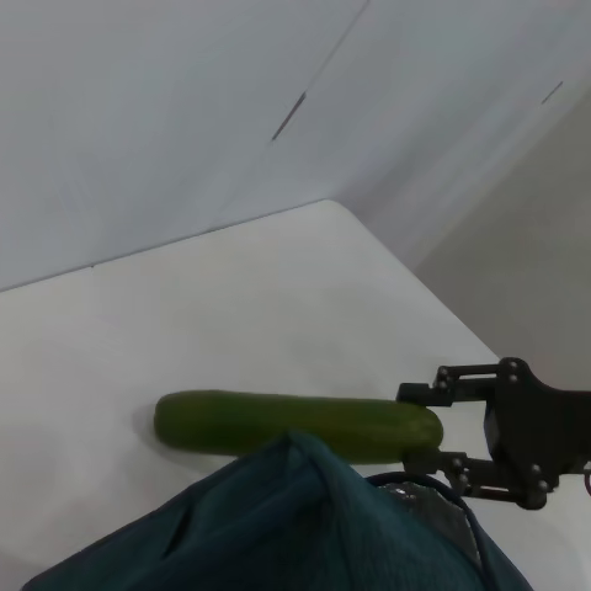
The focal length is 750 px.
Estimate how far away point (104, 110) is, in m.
0.41
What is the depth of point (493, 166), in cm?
137.4
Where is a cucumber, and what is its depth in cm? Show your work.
Position in the image: (208, 421)
Opposite edges: (154, 419), (443, 436)
Size in the image = √((443 - 154)² + (436 - 419)²) = 289 px
Real size ≈ 17.5 cm
Depth = focal length · real size / size in the image = 750 · 17.5 / 289 = 45.4 cm
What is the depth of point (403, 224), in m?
1.24
